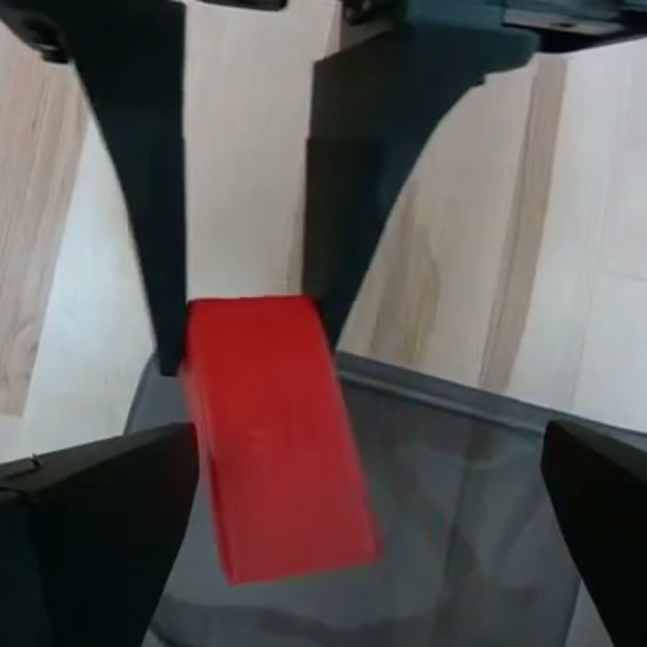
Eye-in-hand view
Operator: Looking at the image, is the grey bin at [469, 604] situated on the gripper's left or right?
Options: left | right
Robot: right
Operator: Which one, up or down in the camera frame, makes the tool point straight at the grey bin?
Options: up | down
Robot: down
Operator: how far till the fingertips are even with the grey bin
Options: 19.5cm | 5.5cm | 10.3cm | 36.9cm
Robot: 10.3cm
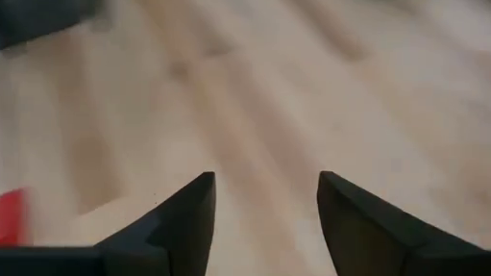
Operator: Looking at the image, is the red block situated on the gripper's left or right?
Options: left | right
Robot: left
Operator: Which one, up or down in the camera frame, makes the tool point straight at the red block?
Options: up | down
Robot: down
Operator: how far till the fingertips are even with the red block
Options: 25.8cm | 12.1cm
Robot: 12.1cm
